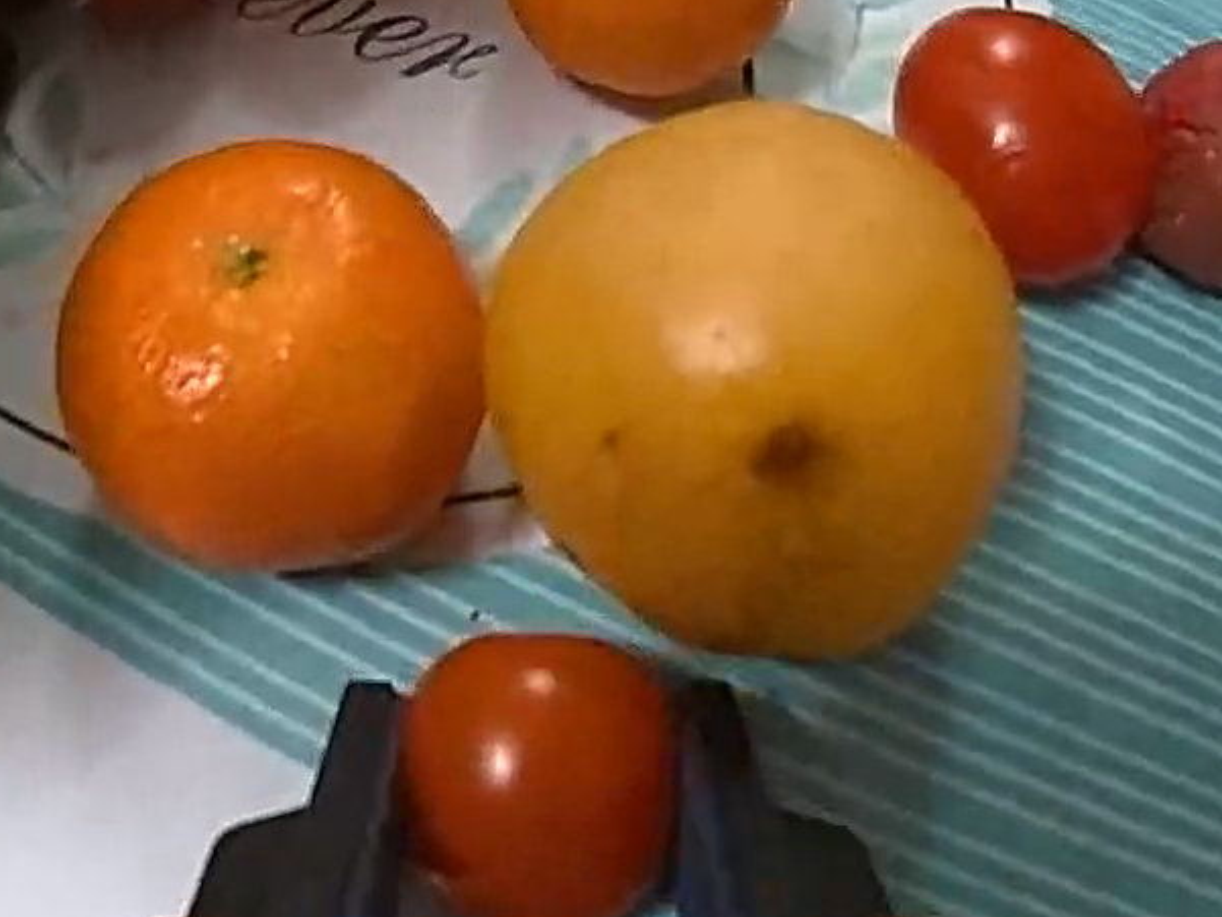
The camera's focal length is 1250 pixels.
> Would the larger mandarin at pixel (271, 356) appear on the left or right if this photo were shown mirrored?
right
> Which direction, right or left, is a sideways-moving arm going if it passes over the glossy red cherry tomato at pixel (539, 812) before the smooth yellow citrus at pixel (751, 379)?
right
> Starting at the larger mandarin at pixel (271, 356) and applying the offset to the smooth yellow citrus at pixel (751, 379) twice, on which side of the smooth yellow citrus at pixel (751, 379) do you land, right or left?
right
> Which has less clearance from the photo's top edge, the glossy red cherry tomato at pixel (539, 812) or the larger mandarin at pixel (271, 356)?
the larger mandarin
